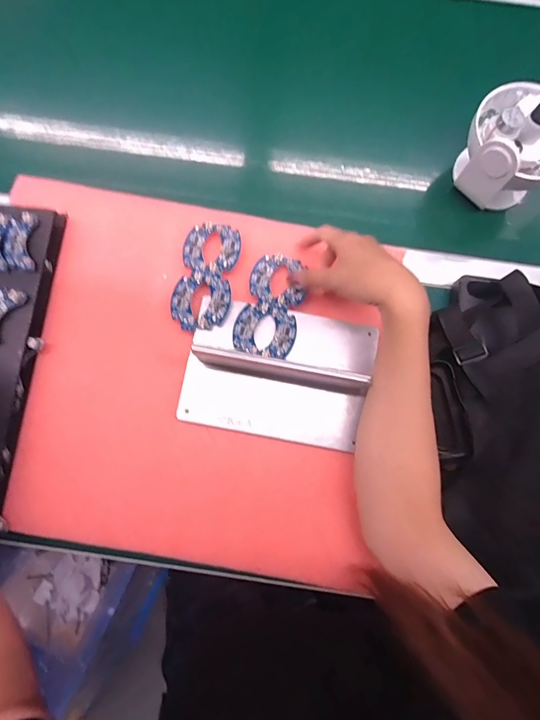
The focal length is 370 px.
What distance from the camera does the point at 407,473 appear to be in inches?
13.04

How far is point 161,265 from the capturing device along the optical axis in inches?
17.10

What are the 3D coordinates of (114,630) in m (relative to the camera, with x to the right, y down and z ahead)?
(-0.314, 0.544, 0.753)

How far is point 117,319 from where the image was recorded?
42.1cm

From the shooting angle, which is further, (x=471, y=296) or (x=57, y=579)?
(x=57, y=579)

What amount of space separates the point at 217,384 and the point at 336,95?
2.907 ft

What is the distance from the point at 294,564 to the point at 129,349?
290 mm

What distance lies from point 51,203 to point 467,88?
2.539 ft

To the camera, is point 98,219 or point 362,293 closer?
point 362,293

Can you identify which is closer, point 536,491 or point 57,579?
point 536,491

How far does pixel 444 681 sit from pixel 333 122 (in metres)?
1.172

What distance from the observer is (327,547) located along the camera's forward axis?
382 millimetres

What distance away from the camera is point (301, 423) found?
0.399 m

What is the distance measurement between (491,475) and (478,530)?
0.060 metres

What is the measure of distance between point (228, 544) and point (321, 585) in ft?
0.339

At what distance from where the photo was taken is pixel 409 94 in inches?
33.02

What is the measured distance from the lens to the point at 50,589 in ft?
3.302

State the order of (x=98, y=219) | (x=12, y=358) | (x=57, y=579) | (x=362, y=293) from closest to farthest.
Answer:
(x=362, y=293) < (x=12, y=358) < (x=98, y=219) < (x=57, y=579)

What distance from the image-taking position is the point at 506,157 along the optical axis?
1.258 feet

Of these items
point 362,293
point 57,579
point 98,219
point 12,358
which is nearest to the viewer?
point 362,293

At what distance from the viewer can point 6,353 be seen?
39.9cm

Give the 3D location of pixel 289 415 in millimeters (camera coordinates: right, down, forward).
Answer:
(21, 60, 400)

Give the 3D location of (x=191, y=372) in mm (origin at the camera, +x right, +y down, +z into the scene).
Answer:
(-85, 13, 405)
